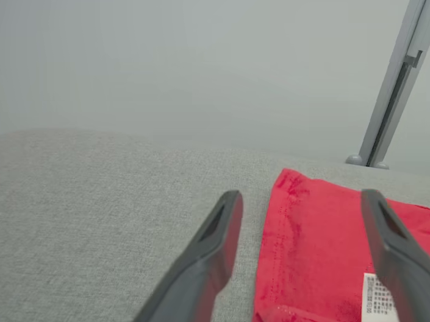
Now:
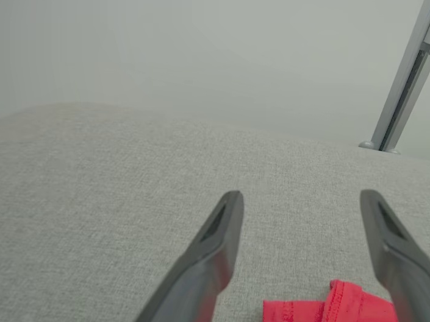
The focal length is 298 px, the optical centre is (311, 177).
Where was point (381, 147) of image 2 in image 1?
[368, 162]
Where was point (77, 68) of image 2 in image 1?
[53, 89]
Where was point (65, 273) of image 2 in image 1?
out of view
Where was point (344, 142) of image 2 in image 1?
[332, 156]
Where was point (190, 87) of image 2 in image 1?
[172, 106]
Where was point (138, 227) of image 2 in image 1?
[102, 268]
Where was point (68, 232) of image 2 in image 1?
[23, 279]
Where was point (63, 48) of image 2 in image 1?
[39, 69]
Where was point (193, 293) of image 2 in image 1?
on the gripper
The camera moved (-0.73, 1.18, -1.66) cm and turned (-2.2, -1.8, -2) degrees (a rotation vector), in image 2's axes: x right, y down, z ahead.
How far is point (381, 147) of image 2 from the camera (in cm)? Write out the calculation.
Same point in image 1: (368, 162)
Lens distortion: small
With the camera's turn undone = (368, 162) rotated by (2.2, 1.8, 2) degrees = (379, 153)
Parallax in y = 153 - 147 = 6 px, too small to triangulate
Estimated depth ~ 77.5 cm
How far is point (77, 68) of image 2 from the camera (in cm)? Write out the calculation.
Same point in image 1: (53, 89)
Lens distortion: too large to triangulate
Estimated depth ~ 65.3 cm
